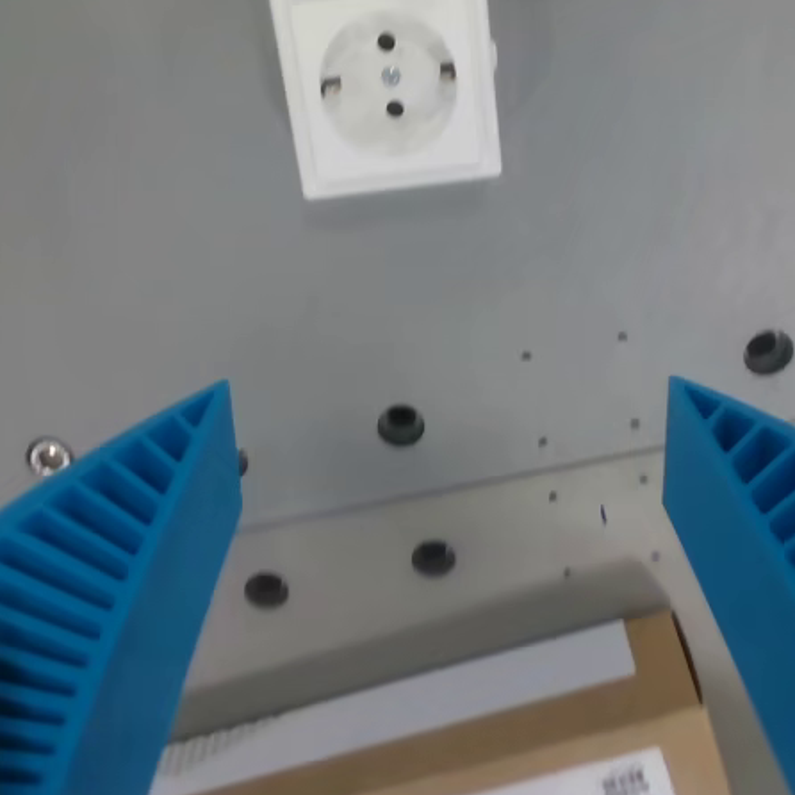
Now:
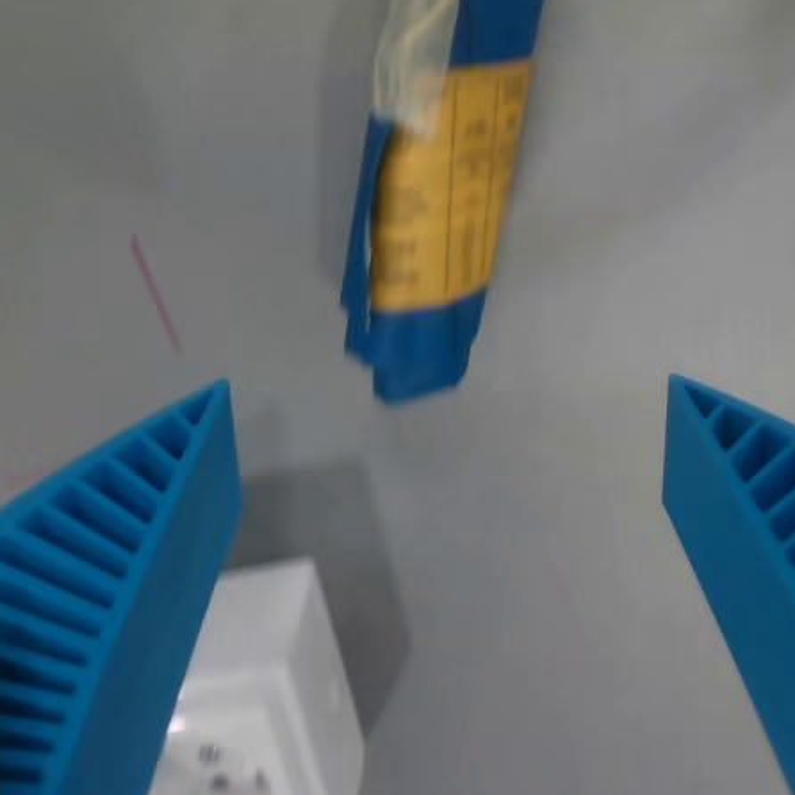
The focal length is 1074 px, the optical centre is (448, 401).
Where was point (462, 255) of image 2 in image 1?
out of view
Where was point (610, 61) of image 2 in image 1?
out of view
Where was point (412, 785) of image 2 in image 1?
[530, 206]
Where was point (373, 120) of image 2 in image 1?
out of view
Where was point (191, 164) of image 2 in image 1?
out of view
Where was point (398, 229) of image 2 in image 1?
out of view
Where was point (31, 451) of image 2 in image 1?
out of view
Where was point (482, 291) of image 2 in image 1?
out of view
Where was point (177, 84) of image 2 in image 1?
out of view
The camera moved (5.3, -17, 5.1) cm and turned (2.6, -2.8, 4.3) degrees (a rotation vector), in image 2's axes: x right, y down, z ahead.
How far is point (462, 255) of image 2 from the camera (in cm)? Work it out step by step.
Same point in image 1: out of view, so can't triangulate
Depth ≈ 24.1 cm
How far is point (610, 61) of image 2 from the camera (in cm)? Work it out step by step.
Same point in image 1: out of view, so can't triangulate
Depth ≈ 25.1 cm
